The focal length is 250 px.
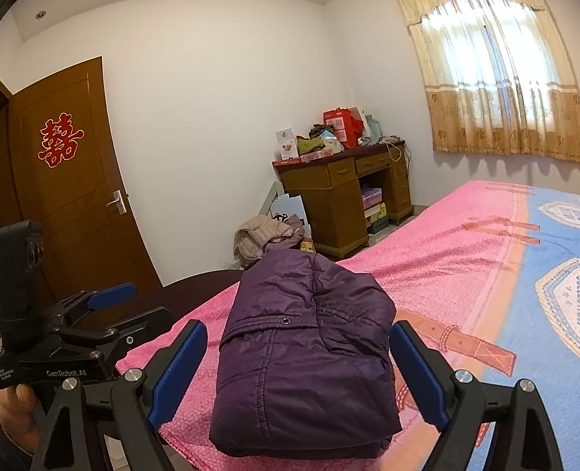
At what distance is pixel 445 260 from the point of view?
0.475 meters

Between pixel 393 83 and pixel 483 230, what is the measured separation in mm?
1886

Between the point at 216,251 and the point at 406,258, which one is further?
the point at 216,251

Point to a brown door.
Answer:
(68, 199)

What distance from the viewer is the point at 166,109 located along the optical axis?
1344 mm

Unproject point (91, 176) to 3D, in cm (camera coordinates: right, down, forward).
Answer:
(-100.4, -31.6, 98.4)

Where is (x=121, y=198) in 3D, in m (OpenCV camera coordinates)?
(-0.879, -0.207, 1.124)

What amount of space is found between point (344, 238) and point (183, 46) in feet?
5.845

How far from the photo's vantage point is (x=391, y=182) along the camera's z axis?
1.927 m

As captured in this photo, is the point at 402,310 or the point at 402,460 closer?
the point at 402,460

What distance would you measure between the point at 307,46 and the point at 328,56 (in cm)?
25.0

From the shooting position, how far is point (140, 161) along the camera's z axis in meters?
1.308

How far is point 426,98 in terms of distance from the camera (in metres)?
1.671

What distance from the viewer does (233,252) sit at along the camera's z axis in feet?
5.701

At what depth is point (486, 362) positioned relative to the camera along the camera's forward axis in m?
0.224

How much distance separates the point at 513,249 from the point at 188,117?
1745 millimetres

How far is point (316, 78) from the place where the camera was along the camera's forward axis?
199.9cm

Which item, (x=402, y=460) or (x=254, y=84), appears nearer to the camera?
(x=402, y=460)
